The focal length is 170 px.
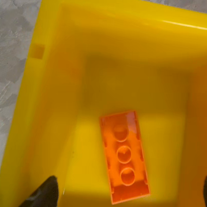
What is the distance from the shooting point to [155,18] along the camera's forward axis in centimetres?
8.2

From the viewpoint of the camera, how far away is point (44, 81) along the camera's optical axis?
8.9cm

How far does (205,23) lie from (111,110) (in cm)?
10.0

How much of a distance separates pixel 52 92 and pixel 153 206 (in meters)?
0.124

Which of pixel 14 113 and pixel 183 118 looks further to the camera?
pixel 183 118

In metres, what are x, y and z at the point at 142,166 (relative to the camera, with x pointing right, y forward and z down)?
(0.032, 0.141, 0.047)

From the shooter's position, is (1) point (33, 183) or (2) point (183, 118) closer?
(1) point (33, 183)

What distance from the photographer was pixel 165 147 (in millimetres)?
151

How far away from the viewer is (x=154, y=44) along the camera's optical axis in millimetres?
107

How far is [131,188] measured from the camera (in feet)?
0.463

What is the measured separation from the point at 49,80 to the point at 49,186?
0.160 feet

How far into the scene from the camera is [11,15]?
17.1cm

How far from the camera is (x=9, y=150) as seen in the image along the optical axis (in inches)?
3.29

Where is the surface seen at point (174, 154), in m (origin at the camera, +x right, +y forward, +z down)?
(0.065, 0.150, 0.043)

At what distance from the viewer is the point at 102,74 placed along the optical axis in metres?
0.158

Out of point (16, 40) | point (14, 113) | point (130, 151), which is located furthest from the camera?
point (16, 40)

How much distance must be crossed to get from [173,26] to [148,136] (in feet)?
0.315

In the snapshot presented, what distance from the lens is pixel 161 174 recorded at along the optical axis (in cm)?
15.1

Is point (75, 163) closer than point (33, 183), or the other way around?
point (33, 183)

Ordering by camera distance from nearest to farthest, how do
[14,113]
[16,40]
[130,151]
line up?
[14,113]
[130,151]
[16,40]

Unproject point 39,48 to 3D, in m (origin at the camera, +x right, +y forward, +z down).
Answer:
(-0.030, 0.085, -0.025)

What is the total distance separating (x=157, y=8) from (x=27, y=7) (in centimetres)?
13.9

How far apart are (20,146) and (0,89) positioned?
0.349 ft
